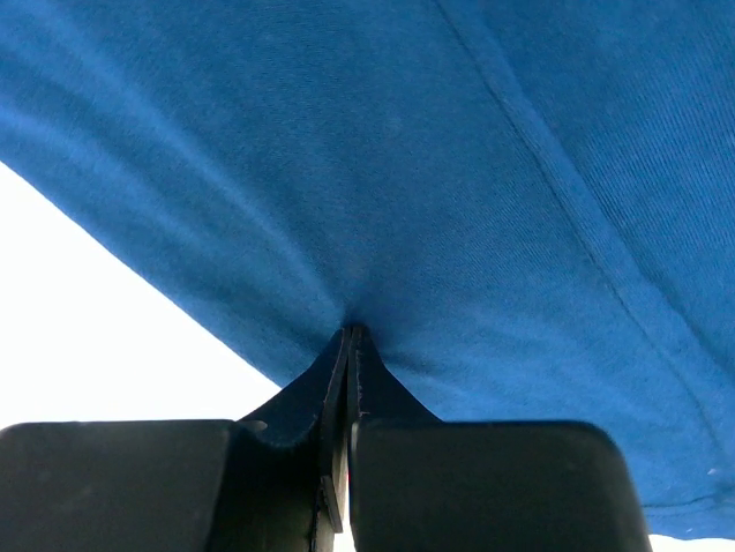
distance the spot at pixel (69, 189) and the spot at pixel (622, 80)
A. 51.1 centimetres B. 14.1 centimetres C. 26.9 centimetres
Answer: B
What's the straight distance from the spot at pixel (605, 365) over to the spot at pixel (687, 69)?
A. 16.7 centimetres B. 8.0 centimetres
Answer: B
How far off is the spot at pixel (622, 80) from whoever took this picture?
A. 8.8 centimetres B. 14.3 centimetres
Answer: A
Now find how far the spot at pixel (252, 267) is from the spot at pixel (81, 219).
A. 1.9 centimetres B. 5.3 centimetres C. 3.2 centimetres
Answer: B
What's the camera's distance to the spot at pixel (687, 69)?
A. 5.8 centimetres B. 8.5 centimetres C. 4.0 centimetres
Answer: B
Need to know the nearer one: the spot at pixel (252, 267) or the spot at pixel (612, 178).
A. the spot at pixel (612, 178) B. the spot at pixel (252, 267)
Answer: A
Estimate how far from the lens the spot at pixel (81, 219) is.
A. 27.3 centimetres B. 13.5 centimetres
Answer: B
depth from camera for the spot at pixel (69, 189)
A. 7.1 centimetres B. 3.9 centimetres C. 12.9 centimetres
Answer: C
